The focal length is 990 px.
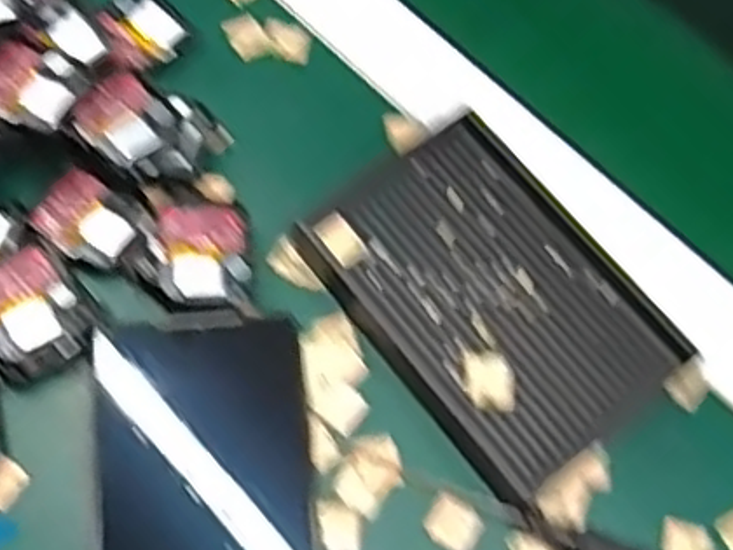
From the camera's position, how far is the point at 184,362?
0.37 m

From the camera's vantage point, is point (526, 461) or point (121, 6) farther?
point (121, 6)

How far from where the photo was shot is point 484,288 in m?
0.39

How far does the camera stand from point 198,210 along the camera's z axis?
0.39 metres

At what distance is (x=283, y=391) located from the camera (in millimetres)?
374

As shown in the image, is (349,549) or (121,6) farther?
(121,6)

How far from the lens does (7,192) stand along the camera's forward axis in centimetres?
38.9

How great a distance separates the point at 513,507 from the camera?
365 millimetres

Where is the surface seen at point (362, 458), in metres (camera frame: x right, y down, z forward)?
(-0.002, 0.068, 0.371)

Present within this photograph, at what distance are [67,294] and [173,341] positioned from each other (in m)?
0.04

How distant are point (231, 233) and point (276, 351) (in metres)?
0.05

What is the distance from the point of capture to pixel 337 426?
374 mm

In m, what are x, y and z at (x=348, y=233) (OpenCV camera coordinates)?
(-0.007, -0.017, 0.391)

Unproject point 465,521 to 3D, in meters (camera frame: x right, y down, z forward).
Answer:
(0.036, 0.089, 0.368)

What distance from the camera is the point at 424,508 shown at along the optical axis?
36.7cm

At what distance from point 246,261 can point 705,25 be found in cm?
105.9

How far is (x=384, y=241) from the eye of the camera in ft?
1.28

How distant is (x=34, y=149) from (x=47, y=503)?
136mm

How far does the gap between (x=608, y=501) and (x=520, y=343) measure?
0.07 metres

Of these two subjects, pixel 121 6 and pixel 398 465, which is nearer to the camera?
pixel 398 465

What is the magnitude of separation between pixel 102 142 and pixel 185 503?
14.0cm
